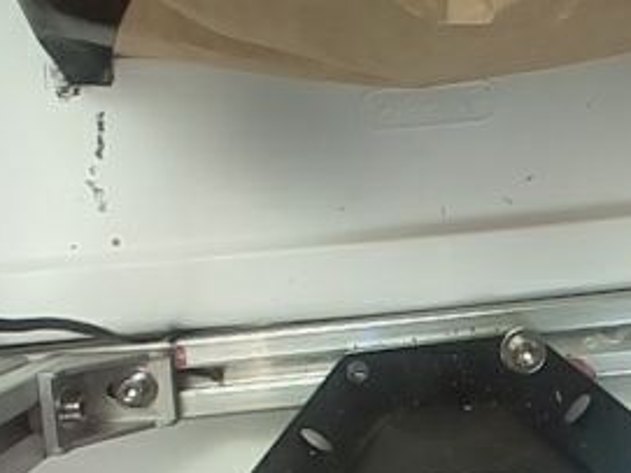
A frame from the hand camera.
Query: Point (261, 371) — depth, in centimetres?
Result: 29.2 centimetres
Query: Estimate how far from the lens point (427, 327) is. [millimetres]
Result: 285 millimetres
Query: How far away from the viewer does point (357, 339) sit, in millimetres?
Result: 287 millimetres
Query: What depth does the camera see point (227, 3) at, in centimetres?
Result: 17.6 centimetres
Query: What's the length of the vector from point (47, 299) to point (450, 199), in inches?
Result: 6.1 inches
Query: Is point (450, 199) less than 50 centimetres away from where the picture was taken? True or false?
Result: true
